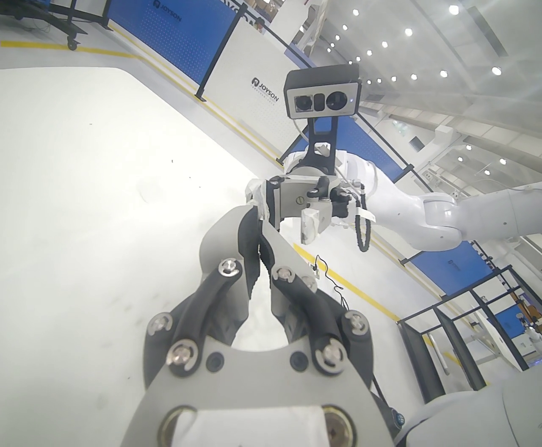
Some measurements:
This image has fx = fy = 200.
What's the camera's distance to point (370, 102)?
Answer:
601 cm
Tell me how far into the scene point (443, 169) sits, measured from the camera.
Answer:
478 cm
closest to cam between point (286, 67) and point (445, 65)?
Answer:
point (286, 67)
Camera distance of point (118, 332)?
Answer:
18 cm
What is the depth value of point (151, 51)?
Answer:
249 cm
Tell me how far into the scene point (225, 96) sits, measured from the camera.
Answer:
271 cm
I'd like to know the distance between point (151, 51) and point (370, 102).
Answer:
608 cm
